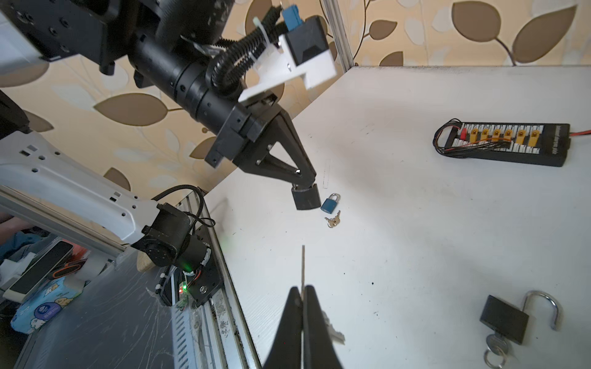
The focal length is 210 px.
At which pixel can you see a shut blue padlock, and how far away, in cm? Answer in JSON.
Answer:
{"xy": [330, 203], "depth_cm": 40.8}

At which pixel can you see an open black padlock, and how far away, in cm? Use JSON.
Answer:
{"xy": [505, 319], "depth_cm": 21.0}

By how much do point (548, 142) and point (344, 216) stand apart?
1.015 feet

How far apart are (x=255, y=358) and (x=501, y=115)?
560mm

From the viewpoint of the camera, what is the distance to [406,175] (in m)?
0.383

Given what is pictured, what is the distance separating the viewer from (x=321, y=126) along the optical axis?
0.619 m

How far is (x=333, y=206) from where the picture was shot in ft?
1.322

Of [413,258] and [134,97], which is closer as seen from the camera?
[413,258]

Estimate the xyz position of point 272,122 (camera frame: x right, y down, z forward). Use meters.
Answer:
(-0.029, -0.051, 0.196)

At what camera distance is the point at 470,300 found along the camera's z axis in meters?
0.238

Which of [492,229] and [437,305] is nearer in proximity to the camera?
[437,305]

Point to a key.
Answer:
(302,265)

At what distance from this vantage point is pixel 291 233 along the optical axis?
414 mm

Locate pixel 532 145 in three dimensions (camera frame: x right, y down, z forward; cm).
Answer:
(33.7, -4.6, 30.4)

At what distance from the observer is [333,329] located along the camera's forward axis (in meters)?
0.280

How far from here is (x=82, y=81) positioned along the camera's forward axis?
1.582 feet

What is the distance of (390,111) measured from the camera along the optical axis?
0.525 m

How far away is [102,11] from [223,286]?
0.403 m

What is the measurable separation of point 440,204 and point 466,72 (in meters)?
0.369

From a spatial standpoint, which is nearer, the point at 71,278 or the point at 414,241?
the point at 414,241
